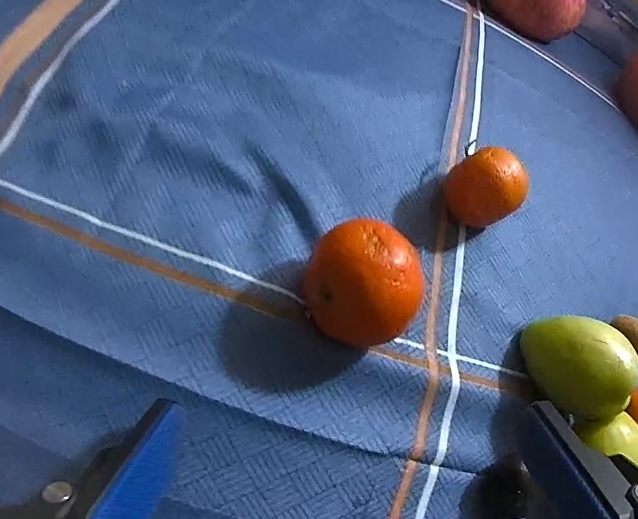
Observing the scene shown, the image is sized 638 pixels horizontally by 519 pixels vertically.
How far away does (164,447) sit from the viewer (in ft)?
0.316

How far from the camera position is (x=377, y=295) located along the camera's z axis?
12.0cm

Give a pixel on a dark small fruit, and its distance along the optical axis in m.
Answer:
(502, 482), 0.129 m

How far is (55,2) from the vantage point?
0.168 metres

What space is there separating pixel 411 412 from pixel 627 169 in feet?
0.755

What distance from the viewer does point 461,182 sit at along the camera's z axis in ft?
0.523

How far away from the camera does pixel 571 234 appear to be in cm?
19.2

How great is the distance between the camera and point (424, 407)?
0.471 feet

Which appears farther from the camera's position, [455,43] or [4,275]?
[455,43]

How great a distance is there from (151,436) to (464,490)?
0.114 metres

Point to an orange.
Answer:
(363, 281)

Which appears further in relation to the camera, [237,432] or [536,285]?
[536,285]

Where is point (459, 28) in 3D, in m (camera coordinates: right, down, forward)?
(0.085, -0.147, 0.229)

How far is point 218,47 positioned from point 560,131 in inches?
7.81

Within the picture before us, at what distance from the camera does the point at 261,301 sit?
0.468ft

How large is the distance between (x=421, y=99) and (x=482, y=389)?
0.453ft

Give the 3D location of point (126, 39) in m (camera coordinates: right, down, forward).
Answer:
(-0.093, -0.105, 0.168)

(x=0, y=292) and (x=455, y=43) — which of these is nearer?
(x=0, y=292)

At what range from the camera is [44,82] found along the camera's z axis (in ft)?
0.493
